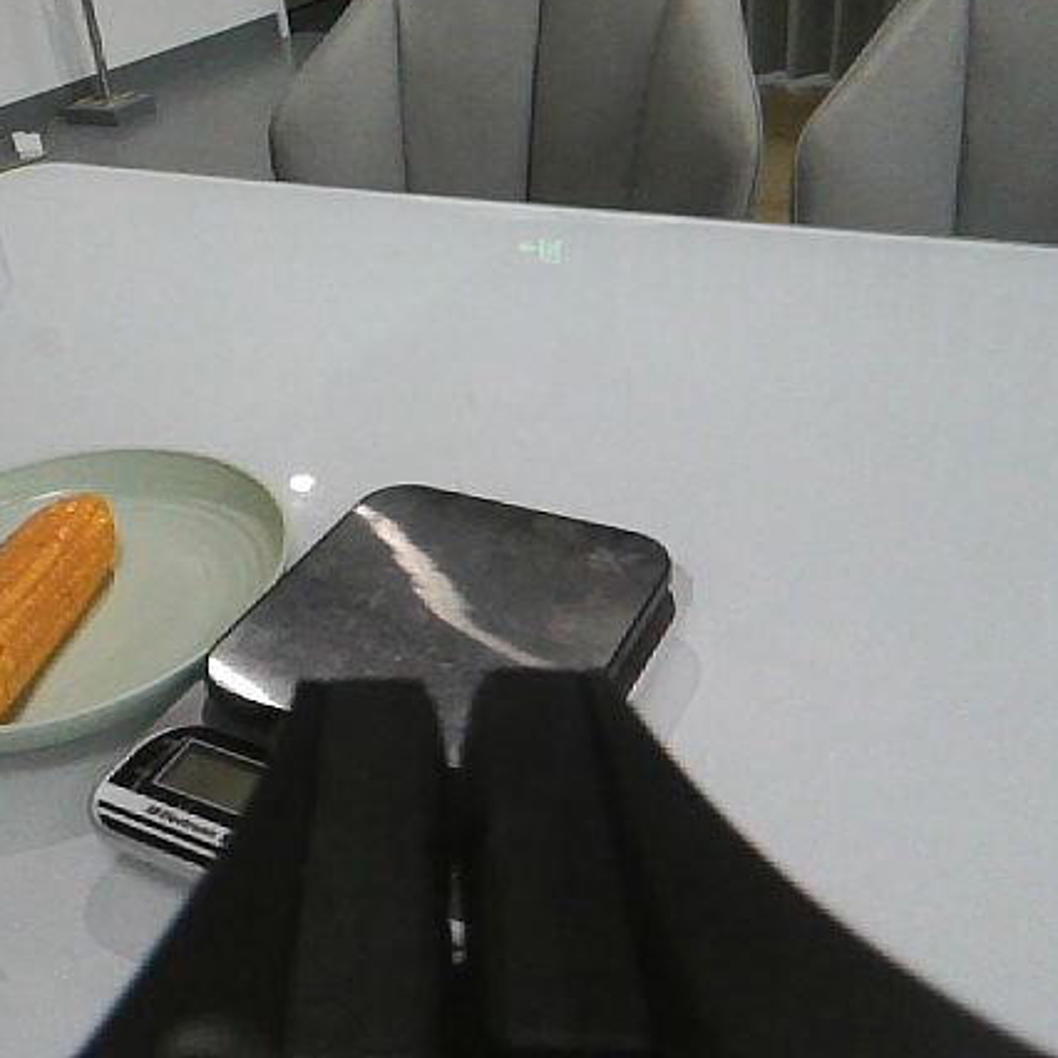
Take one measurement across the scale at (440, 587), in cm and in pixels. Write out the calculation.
Physical size ≈ 20.3 cm
Opposite edges: (132, 747), (638, 534)
Size in the image = sqrt((638 - 132)^2 + (747 - 534)^2) = 549 px
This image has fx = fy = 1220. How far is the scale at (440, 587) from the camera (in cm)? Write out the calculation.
Distance = focal length * physical size / size in the image = 1220 * 20.3 / 549 = 45.1 cm
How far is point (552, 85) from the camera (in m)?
1.227
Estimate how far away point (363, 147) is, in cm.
125.7
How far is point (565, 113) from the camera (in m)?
1.222
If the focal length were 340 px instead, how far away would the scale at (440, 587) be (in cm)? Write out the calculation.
Distance = focal length * physical size / size in the image = 340 * 20.3 / 549 = 12.6 cm
